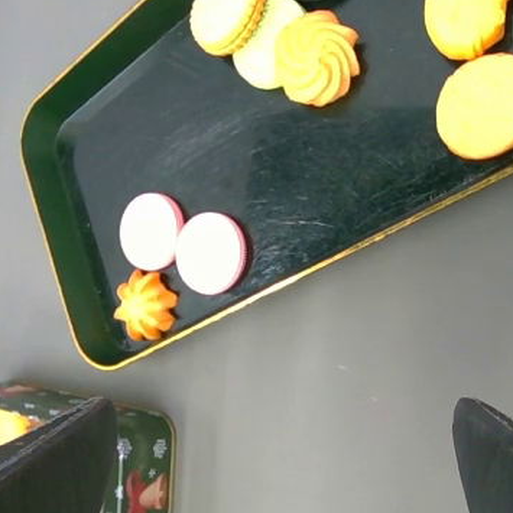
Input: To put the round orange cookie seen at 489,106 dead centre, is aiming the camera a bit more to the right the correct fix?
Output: Yes
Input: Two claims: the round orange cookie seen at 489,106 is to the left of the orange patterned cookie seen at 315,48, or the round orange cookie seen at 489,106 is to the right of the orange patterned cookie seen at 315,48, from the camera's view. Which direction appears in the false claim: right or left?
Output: Left
